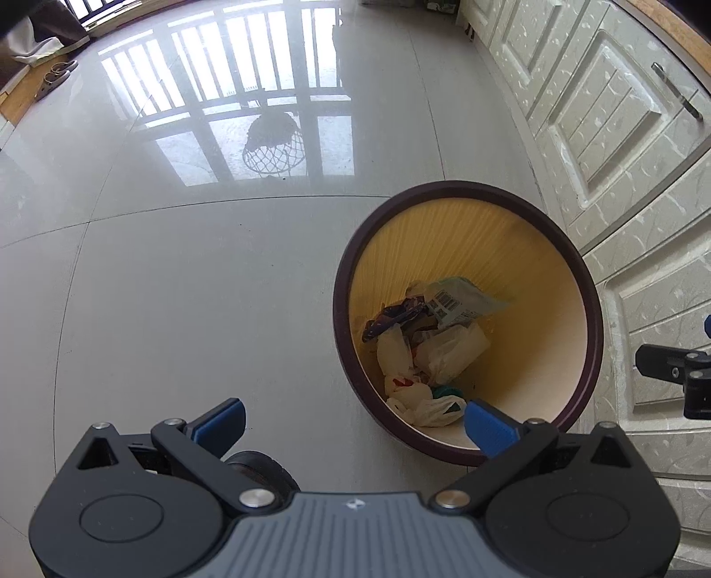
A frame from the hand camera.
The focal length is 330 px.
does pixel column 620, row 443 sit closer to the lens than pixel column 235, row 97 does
yes
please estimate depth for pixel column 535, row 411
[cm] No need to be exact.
28 centimeters
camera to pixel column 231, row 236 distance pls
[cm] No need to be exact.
56 centimeters
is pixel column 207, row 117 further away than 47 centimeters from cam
yes
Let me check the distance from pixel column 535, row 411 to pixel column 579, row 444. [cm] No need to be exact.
24 centimeters
